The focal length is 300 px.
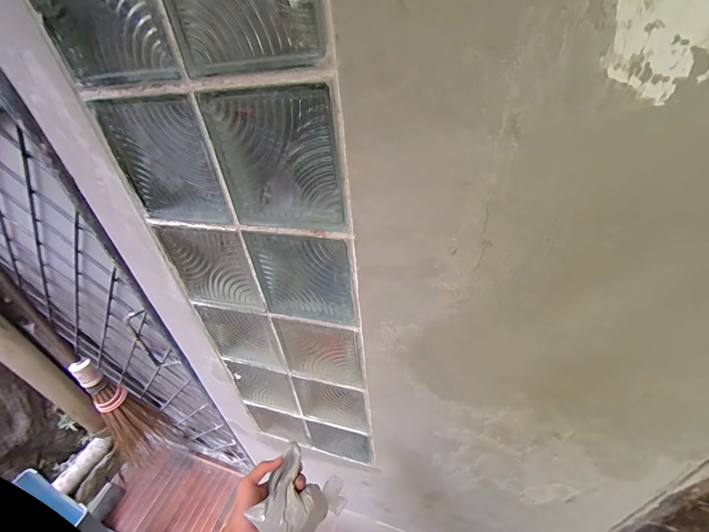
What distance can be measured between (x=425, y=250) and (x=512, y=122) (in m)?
0.176

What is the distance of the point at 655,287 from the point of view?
0.341 metres

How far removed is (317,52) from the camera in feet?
1.018

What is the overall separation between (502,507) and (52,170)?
1.202 m

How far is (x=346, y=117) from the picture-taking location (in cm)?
33.6

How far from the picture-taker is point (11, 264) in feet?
2.823

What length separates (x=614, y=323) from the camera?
0.378m

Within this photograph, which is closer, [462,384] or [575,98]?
[575,98]

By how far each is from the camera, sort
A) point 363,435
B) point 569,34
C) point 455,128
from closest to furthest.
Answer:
point 569,34 < point 455,128 < point 363,435

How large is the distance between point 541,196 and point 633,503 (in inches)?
27.10

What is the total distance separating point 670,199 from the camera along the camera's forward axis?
29.3cm

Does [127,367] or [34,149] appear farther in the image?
[127,367]

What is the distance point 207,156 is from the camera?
1.393 ft

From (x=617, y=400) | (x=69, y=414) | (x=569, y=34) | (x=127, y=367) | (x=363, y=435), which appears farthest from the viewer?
(x=69, y=414)

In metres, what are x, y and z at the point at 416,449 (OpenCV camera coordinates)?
(0.153, 0.453, 0.739)

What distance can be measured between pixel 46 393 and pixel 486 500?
154.0 centimetres

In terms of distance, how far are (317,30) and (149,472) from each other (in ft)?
5.816

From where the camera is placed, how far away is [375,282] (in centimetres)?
47.1

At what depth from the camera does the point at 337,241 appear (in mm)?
442

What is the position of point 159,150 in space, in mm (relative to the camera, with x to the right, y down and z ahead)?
(-289, -171, 445)

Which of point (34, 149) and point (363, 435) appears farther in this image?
point (363, 435)

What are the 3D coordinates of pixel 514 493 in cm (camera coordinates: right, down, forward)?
(37.6, 53.5, 70.6)

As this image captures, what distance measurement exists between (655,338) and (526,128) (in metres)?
0.308
